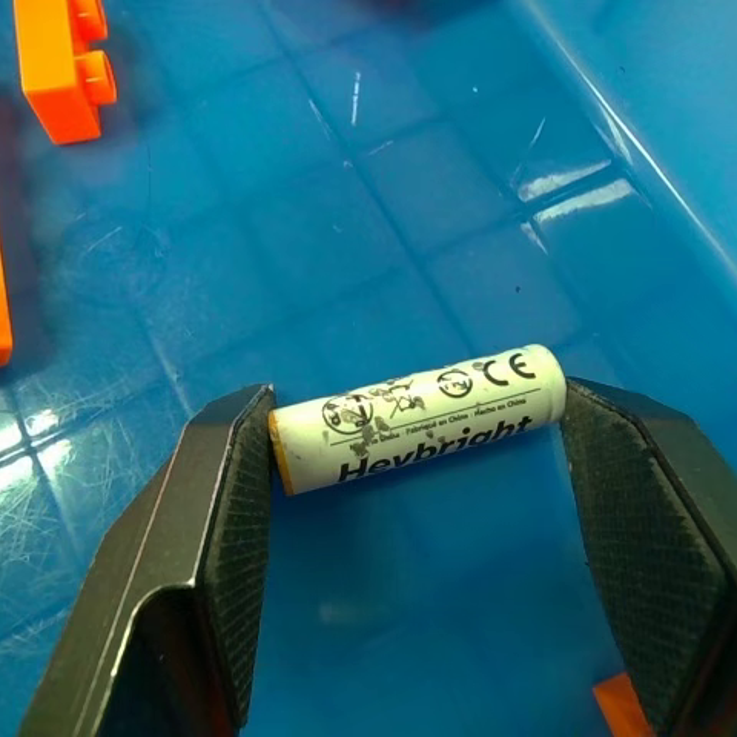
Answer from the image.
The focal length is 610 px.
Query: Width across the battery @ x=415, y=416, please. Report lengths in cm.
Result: 1.4 centimeters, roughly.
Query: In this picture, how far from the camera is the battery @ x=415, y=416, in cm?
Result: Somewhere near 9.7 centimeters.
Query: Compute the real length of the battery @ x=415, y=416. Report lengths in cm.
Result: Somewhere around 4.9 centimeters.
